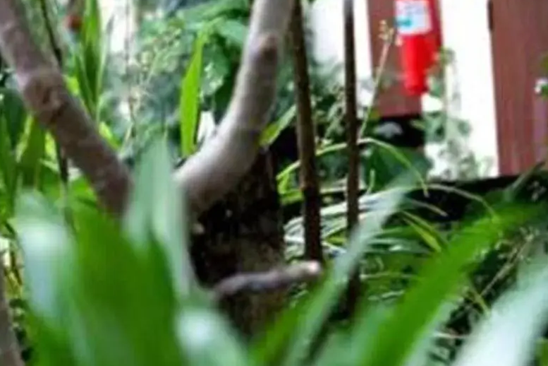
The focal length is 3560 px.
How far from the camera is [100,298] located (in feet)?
8.28

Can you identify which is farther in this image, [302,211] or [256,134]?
[302,211]

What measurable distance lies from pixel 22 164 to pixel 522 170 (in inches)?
230

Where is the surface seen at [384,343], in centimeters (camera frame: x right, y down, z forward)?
(8, 12, 260)

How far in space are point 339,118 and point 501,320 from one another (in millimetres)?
8854

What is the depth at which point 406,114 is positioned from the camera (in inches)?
602

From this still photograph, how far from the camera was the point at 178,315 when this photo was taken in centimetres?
254

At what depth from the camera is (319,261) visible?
18.7 ft

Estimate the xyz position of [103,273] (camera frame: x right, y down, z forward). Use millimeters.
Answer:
(-121, 64, 2532)

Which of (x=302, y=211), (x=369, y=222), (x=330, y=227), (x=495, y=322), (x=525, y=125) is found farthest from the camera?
(x=525, y=125)

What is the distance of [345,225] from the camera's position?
7893 mm

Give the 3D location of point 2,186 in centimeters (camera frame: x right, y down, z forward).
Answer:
(-57, 1, 754)

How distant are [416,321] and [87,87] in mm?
5248

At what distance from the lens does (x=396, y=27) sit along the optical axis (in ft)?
46.2

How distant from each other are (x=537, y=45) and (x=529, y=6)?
20 centimetres

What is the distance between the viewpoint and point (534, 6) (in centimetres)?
1333

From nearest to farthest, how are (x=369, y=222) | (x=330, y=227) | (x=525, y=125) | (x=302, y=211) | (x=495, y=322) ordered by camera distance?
(x=495, y=322), (x=369, y=222), (x=302, y=211), (x=330, y=227), (x=525, y=125)

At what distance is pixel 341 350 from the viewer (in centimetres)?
268

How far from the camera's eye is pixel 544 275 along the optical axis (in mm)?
2803

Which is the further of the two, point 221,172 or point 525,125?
point 525,125

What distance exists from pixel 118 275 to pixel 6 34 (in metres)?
0.98

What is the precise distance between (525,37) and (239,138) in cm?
1000

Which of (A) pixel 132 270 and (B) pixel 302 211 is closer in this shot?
(A) pixel 132 270
